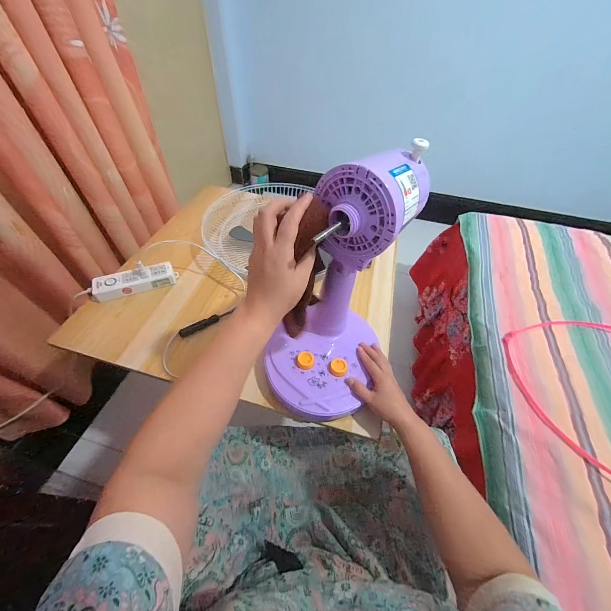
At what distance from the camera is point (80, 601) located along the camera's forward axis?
0.173 metres

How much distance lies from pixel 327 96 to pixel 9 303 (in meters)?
2.234

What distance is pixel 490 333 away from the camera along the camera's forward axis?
28.18 inches

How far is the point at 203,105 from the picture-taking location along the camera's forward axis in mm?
1704

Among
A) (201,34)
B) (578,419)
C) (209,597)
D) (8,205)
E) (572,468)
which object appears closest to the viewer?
(209,597)

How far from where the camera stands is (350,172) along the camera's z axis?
0.922ft

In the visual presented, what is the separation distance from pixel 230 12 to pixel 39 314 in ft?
5.897

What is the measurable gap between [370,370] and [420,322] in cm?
79.7

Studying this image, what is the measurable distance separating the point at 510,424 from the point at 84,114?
4.023 feet

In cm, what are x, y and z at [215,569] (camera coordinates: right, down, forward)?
(-13.0, 38.3, 38.8)

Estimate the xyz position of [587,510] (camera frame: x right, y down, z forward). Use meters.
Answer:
(0.476, 0.346, 0.455)

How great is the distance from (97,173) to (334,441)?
3.103 ft

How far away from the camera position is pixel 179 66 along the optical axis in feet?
5.003

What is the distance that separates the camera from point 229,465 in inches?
21.43

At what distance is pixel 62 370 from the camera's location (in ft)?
2.941

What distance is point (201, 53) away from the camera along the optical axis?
153.1cm

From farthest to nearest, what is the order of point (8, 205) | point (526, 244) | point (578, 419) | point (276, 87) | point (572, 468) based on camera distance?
point (276, 87), point (526, 244), point (8, 205), point (578, 419), point (572, 468)

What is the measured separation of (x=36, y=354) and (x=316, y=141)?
221.2 cm

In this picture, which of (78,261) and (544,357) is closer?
(544,357)

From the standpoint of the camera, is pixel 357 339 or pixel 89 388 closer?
pixel 357 339

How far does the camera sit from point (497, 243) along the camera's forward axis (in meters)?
0.947

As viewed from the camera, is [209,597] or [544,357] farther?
[544,357]

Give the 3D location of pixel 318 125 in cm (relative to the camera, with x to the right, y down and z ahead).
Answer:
(10.2, -138.3, 210.9)
